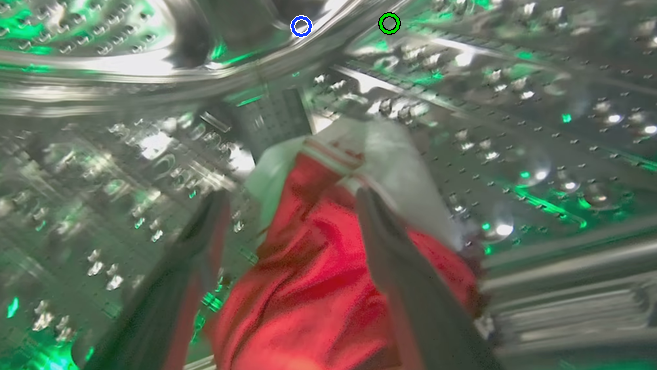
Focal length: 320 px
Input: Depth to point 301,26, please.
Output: About 29.2 cm.
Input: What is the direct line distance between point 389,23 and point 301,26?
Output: About 7.8 cm.
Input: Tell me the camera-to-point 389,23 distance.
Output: About 28.7 cm.
